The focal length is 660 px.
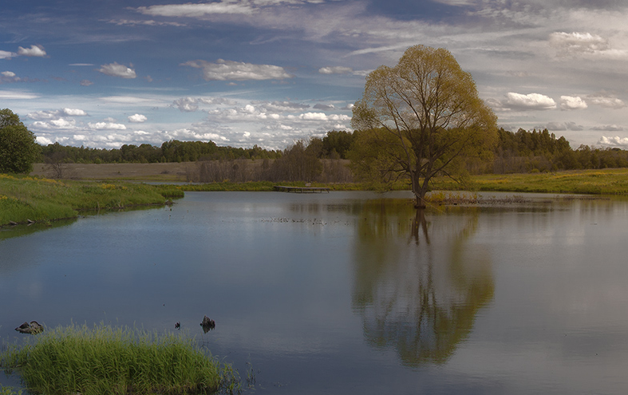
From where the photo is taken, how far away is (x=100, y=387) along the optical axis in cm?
849

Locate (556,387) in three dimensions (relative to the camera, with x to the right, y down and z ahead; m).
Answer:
(3.46, 2.77, 10.43)

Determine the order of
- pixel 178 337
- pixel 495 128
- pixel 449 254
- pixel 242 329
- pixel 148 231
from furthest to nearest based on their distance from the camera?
pixel 495 128 > pixel 148 231 > pixel 449 254 > pixel 242 329 > pixel 178 337

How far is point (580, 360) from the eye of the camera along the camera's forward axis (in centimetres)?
1193

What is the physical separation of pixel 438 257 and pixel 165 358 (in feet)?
49.7

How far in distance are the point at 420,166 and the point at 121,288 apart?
30005mm

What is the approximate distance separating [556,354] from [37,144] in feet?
207

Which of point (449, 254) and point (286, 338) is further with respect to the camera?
point (449, 254)

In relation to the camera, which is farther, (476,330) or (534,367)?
(476,330)

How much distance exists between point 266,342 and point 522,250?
1572 cm

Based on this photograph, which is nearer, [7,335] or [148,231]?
[7,335]

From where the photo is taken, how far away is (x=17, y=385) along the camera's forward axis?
29.0ft

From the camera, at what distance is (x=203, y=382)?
9.20 m

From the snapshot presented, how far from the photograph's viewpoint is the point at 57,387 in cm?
859

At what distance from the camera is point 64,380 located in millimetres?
8643

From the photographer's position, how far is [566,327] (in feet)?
46.4

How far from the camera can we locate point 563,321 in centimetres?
1467

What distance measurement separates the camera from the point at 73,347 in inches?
363

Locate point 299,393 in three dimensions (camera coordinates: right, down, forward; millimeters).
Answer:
(-238, 2740, 9356)

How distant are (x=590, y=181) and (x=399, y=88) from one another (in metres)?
46.1

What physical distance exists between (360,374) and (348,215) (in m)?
31.2

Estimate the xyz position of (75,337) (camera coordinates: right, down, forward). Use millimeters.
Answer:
(-3687, 2171, 9775)

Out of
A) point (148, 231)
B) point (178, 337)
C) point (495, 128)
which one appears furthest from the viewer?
point (495, 128)
